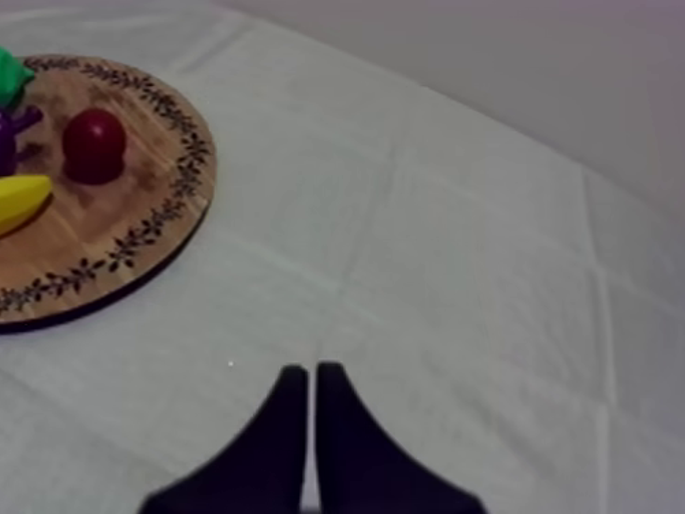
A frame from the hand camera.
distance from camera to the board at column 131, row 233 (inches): 12.7
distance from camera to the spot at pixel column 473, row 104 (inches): 23.7
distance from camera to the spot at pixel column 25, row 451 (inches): 8.5
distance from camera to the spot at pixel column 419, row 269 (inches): 15.2
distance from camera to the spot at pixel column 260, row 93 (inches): 19.4
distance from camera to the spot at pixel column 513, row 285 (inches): 16.1
